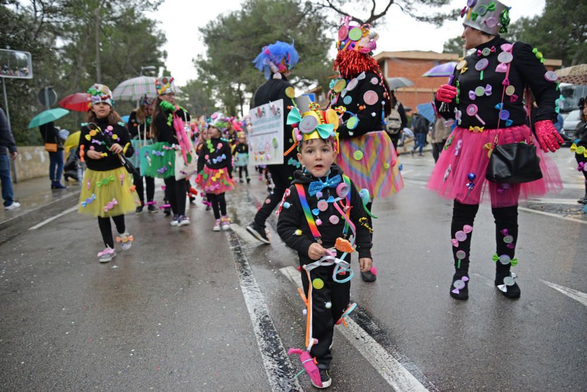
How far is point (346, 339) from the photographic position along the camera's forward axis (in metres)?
2.64

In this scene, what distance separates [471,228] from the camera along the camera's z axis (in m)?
3.18

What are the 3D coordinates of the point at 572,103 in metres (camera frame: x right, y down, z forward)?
(14.80, -4.89, 20.02)

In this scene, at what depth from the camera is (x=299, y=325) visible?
2.84 m

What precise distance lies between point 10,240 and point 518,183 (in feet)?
22.0

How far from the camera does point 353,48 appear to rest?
339 cm

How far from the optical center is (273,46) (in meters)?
4.37

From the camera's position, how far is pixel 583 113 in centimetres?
537

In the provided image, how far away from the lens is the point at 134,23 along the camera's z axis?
81.7 feet

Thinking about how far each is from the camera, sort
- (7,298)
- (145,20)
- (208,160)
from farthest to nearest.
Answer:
(145,20), (208,160), (7,298)

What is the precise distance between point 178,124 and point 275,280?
11.5 ft

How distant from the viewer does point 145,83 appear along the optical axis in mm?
8688

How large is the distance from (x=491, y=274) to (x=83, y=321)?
143 inches

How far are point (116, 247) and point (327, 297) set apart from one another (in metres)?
3.91

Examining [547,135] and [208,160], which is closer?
[547,135]

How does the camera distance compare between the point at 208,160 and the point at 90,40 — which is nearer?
the point at 208,160

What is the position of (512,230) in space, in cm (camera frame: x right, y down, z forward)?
(180, 28, 310)

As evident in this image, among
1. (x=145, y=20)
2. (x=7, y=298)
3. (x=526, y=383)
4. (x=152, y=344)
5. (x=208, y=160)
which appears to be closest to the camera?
(x=526, y=383)

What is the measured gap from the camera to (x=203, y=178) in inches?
241

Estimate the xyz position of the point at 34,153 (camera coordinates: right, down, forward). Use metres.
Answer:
(-9.88, -1.64, 14.42)

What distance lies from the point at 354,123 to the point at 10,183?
8023mm

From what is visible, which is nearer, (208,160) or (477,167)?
(477,167)

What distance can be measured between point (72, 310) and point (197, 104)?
63.1 m
